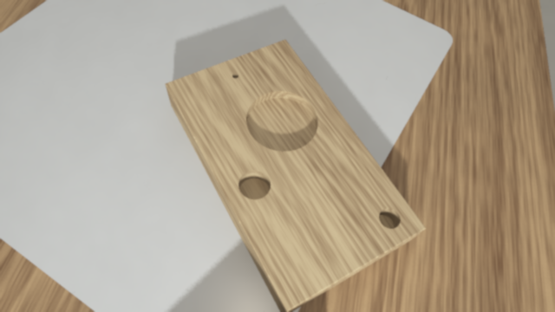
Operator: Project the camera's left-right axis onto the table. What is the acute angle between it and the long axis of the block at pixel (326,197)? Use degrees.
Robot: 60 deg.
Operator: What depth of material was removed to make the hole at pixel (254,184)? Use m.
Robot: 0.012 m.
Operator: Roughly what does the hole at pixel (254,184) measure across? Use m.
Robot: 0.019 m.
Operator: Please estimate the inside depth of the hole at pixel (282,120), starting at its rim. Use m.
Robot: 0.008 m.
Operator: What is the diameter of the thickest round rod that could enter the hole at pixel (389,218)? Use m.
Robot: 0.013 m.
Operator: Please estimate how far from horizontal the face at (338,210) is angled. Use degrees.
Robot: 0 deg.
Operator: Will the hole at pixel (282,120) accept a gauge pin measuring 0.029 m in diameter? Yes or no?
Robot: Yes.
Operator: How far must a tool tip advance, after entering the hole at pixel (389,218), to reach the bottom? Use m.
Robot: 0.012 m.
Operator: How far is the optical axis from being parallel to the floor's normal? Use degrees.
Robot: 29 deg.
